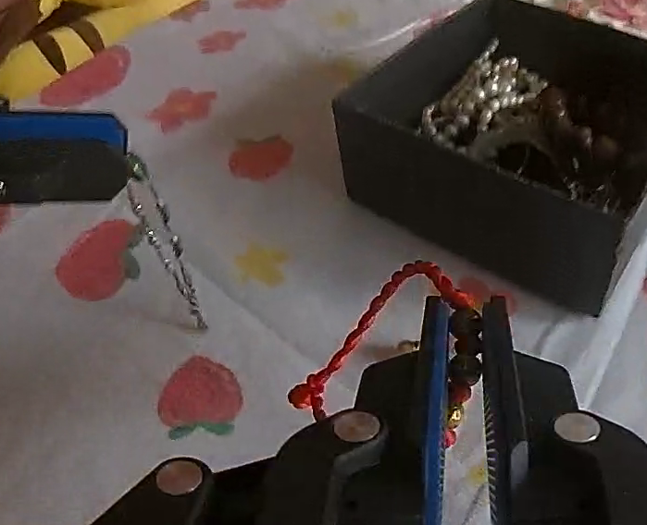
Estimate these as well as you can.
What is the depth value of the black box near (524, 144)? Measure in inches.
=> ~9.4 inches.
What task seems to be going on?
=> Robot grippers seem to be sorting or putting away jewellery.
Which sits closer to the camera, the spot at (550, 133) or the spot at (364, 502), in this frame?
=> The spot at (364, 502).
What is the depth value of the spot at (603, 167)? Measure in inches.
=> ~7.8 inches.
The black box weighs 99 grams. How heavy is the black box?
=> The black box weighs 99 grams.
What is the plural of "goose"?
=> Geese
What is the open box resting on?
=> The open box is on a white cloth printed with fruit and flowers.
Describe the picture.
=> Two black and blue grippers are handling jewellery above a fruit-patterned cloth, with an open black box of jewellery nearby.
